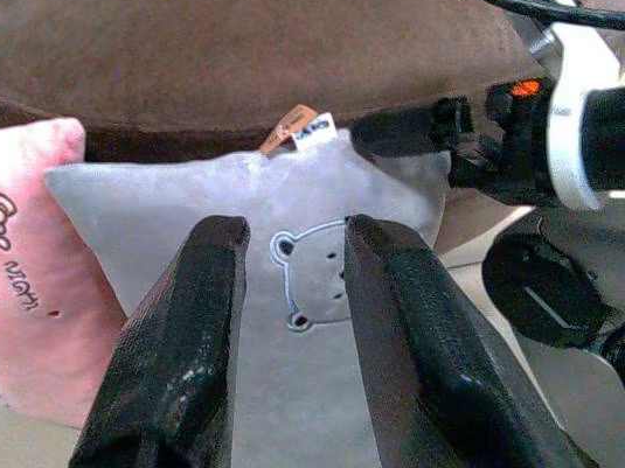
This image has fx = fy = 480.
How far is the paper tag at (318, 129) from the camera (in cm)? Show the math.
Real span ≈ 2.8 cm
Endpoints: (294, 138), (335, 124)
Span in pixels = √((335 − 294)² + (138 − 124)²) = 43 px
Distance = focal length × real span ÷ span in pixels = 480 × 2.8 ÷ 43 = 31.3 cm
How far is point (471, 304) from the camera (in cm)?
6.9
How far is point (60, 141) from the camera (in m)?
0.350
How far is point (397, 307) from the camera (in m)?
0.067
